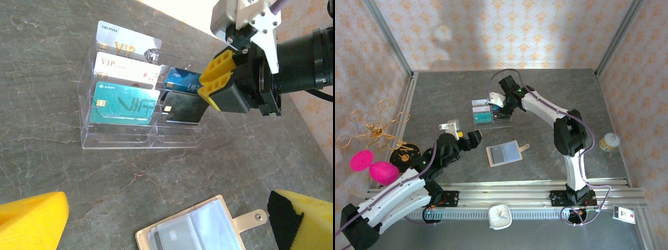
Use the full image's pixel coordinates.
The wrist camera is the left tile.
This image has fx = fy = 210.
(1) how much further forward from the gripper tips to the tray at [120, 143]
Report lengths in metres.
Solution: That'd be 0.179 m.
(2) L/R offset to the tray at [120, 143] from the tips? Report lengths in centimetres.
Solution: About 6.5 cm to the left.
